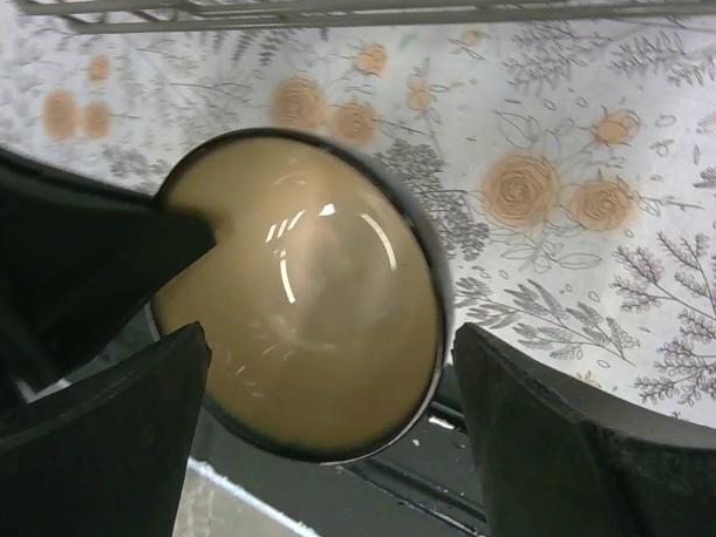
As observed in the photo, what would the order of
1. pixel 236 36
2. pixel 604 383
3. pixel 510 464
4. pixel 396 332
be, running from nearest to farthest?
pixel 510 464 → pixel 396 332 → pixel 604 383 → pixel 236 36

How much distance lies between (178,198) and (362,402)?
102 millimetres

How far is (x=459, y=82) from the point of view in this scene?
0.287 meters

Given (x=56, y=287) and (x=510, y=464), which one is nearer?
(x=510, y=464)

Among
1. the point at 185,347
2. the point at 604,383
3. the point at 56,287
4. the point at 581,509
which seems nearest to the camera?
the point at 581,509

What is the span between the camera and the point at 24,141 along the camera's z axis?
0.414m

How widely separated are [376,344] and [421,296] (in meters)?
0.030

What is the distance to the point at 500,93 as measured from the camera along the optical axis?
28.0 cm

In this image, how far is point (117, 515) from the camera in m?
0.087

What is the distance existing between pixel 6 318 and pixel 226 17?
26.8 centimetres

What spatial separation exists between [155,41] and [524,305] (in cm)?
30.8

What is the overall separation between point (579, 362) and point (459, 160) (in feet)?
0.427

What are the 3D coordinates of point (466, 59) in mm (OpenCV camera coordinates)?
(60, -116, 284)

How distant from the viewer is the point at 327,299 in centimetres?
20.3

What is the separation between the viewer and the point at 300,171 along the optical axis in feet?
0.605

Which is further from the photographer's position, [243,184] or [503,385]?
[243,184]

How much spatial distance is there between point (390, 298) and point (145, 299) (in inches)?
3.61

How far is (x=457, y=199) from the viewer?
29.5cm

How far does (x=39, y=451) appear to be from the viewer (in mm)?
64

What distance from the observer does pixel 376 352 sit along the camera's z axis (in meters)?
0.191

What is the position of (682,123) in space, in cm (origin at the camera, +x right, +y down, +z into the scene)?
(15.8, -7.0, 25.3)

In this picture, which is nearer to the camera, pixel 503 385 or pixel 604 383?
pixel 503 385

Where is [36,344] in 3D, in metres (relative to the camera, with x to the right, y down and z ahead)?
(-0.097, 0.023, 0.147)
